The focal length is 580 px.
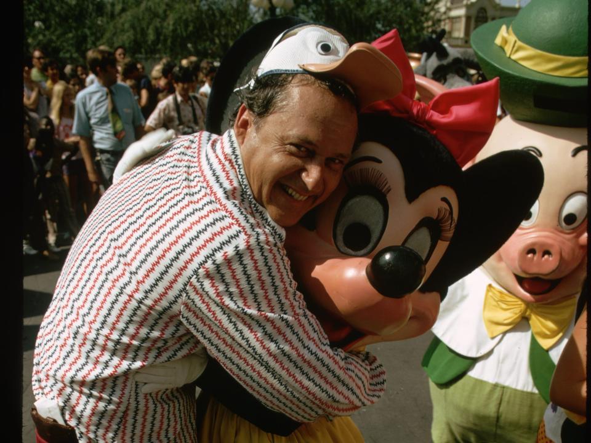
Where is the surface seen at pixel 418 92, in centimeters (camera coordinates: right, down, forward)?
(47, -50, 223)

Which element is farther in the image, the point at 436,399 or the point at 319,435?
the point at 436,399

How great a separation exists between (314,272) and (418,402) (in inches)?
90.0

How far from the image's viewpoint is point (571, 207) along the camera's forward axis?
210 centimetres

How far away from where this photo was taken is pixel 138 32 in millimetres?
25562

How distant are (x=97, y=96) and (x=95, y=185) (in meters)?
1.07

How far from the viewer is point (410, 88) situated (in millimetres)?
1585

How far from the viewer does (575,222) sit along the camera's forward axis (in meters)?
2.11

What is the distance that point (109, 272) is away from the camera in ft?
3.80

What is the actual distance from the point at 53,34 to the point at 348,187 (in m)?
29.2

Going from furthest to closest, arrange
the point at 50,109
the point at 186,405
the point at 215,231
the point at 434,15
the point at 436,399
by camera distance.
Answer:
the point at 434,15, the point at 50,109, the point at 436,399, the point at 186,405, the point at 215,231

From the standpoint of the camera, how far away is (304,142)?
3.98 feet

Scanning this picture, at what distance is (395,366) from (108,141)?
10.1ft

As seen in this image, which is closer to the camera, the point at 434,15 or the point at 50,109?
the point at 50,109

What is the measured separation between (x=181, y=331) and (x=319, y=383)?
0.31 m

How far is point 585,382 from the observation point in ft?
4.85

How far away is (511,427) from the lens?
7.30ft

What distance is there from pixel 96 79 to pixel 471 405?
4236 mm

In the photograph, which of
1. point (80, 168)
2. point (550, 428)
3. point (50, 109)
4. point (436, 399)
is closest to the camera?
point (550, 428)

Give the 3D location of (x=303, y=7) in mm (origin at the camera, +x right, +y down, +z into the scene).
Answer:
(381, -9796, 26578)

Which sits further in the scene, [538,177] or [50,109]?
[50,109]

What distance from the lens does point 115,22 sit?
26.5 meters

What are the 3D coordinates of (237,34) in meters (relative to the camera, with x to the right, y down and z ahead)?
(-2.47, -8.01, 24.88)
